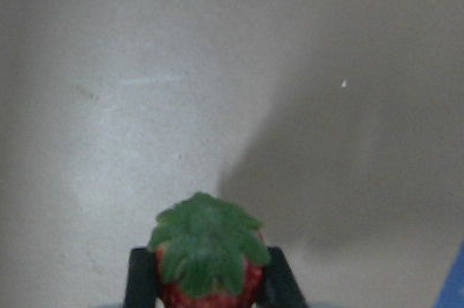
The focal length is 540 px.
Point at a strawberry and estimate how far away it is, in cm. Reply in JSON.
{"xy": [208, 247], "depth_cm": 13.2}
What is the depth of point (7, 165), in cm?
20.1
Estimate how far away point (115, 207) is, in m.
0.19
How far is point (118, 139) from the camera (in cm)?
18.5
